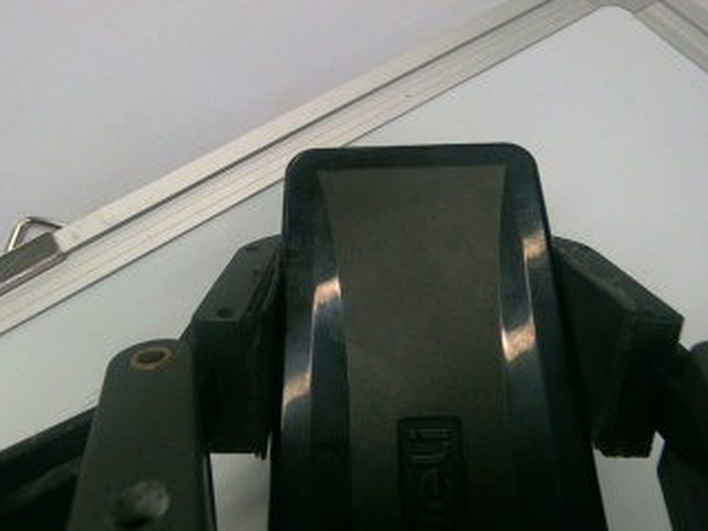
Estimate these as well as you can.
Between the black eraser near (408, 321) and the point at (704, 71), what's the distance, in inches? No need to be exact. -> Roughly 5 in.
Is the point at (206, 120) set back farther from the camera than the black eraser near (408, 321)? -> yes
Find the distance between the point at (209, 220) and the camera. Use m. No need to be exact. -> 0.12 m from the camera.
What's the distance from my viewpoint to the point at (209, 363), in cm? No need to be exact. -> Roughly 7 cm.
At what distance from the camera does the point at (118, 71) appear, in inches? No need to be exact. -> Roughly 6 in.
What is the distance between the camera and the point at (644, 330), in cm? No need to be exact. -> The camera is 6 cm from the point at (644, 330).
